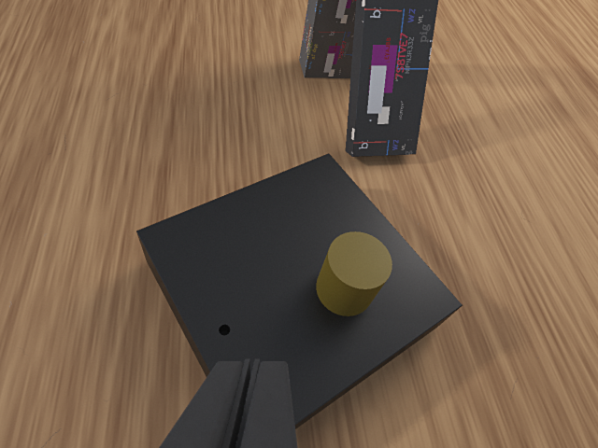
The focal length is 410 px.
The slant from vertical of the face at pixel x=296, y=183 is 90 degrees.
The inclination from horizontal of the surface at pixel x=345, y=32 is 90 degrees.
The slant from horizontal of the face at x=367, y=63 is 59 degrees.
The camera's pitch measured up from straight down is 35 degrees.
